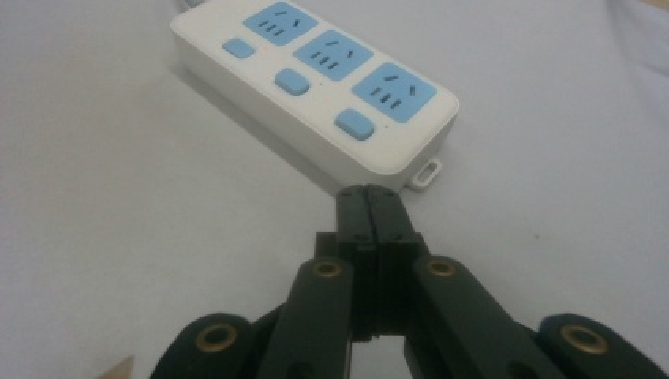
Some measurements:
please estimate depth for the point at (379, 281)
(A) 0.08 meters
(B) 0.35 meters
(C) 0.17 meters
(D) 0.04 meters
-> A
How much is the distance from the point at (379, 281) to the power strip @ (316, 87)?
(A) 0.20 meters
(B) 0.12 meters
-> B
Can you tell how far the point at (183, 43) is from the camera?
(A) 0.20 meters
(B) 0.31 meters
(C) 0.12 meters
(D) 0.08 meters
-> A
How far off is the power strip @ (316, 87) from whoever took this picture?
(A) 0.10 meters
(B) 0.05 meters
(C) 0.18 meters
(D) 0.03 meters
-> C
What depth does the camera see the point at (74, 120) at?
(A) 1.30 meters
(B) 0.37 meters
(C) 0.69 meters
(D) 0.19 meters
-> D
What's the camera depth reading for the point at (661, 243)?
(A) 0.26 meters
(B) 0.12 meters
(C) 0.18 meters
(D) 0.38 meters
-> C
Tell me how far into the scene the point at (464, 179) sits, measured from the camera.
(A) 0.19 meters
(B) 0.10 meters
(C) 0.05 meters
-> A
